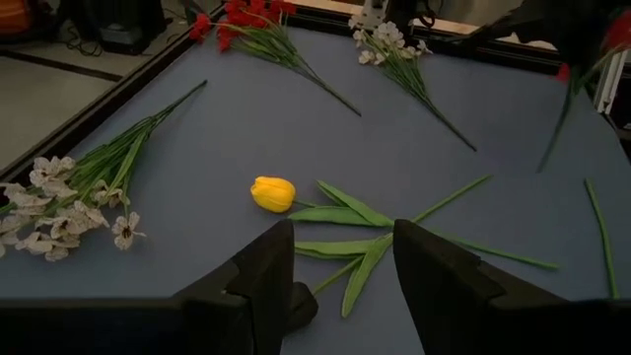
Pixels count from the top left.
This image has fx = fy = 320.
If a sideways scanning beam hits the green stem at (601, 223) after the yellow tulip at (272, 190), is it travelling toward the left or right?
Right
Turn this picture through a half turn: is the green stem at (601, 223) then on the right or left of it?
Left
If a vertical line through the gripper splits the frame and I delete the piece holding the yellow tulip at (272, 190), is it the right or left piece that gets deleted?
Left
